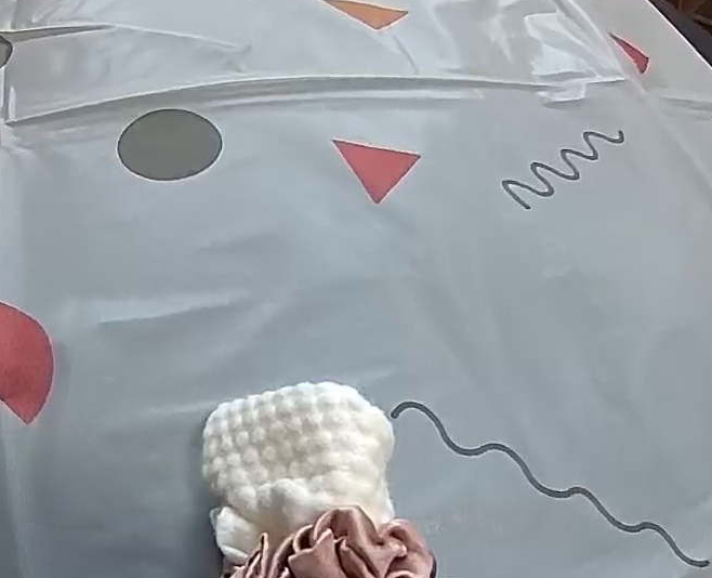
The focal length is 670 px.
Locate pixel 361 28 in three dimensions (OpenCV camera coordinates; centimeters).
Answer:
(0.3, -10.4, 25.0)

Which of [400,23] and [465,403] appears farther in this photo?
[400,23]

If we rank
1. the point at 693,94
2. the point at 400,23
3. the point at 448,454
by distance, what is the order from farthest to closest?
1. the point at 693,94
2. the point at 400,23
3. the point at 448,454

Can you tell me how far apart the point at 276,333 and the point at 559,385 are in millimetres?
74

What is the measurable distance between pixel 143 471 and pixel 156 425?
1.1 cm

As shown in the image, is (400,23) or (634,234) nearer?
(634,234)

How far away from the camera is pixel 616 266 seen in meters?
0.199

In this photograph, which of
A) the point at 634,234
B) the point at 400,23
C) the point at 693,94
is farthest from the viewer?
the point at 693,94

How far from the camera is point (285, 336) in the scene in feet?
0.523

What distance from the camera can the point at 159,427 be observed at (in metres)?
0.139

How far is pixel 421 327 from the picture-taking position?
0.553ft

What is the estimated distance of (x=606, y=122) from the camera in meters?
0.248

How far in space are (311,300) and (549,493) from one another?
7.5 centimetres

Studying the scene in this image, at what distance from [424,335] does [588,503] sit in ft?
0.192

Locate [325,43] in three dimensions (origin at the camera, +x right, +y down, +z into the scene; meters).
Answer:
(-0.011, -0.093, 0.238)

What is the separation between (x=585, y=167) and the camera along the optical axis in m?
0.226

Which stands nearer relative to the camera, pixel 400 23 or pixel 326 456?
pixel 326 456

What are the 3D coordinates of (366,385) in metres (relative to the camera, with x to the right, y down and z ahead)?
(0.002, 0.023, 0.155)

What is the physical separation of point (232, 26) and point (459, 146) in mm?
97

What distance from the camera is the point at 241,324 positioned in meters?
0.159

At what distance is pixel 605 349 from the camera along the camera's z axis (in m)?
0.177

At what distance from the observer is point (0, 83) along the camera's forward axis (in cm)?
19.9

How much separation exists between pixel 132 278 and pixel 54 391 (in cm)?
3.6
